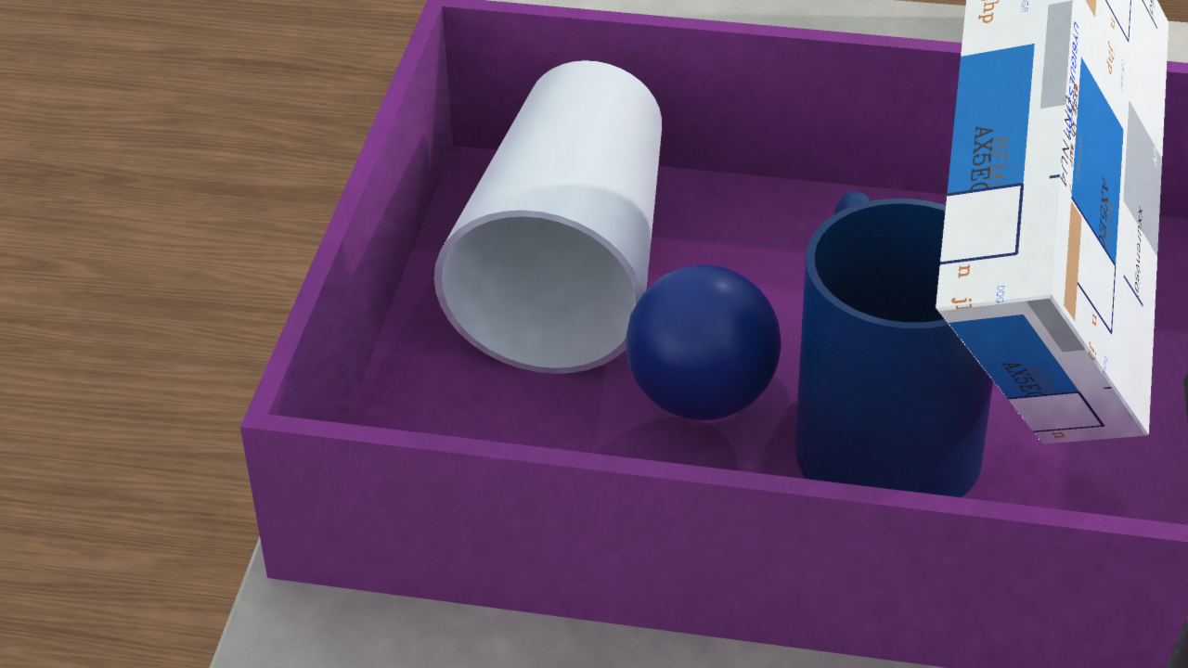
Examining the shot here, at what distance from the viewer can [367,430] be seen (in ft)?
2.39

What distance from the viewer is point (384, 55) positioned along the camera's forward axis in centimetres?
264.4

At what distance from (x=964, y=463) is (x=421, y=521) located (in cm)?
19.5

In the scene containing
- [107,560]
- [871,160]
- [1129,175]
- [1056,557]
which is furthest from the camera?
[107,560]

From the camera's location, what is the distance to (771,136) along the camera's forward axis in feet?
3.04

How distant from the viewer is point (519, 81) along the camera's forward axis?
0.93m

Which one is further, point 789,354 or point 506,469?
point 789,354

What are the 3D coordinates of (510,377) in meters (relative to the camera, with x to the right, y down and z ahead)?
(-0.032, 0.017, 0.852)

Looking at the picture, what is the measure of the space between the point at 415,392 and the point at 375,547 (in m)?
0.10

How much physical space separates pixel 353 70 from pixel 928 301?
1.89 m

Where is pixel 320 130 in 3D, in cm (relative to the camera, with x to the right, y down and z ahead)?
(-31.4, -23.4, 253.5)

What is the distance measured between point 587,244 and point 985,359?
0.743 feet

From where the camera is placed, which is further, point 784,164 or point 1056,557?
point 784,164

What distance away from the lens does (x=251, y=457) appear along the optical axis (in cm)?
74.1

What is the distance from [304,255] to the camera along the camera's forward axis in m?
2.37

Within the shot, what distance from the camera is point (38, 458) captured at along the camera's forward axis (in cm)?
214.9

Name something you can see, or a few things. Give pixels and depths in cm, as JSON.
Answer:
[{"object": "cup", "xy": [548, 266], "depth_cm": 88.6}, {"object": "mug", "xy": [884, 370], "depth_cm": 74.6}]

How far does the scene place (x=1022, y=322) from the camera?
687 mm
